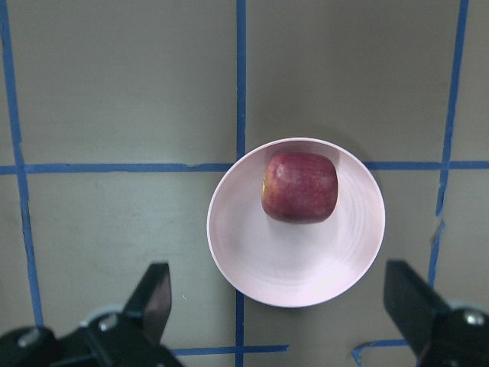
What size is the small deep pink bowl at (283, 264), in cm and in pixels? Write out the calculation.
Physical size: about 19.7 cm
Edges: (207, 222), (384, 222)
Apparent size = 384 - 207 = 177 px
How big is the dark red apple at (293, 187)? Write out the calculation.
Physical size: about 7.0 cm
Edges: (263, 187), (337, 187)
Apparent size = 337 - 263 = 74 px
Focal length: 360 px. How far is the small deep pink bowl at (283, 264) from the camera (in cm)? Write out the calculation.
Depth = focal length * physical size / apparent size = 360 * 19.7 / 177 = 40.1 cm
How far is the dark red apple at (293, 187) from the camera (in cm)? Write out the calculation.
Depth = focal length * physical size / apparent size = 360 * 7.0 / 74 = 34.1 cm
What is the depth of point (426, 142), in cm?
41.3
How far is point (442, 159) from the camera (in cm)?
41.9
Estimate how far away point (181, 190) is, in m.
0.406
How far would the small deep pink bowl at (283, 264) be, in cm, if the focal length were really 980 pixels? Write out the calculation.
Depth = focal length * physical size / apparent size = 980 * 19.7 / 177 = 109.1 cm
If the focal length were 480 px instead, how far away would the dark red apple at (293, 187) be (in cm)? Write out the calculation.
Depth = focal length * physical size / apparent size = 480 * 7.0 / 74 = 45.4 cm
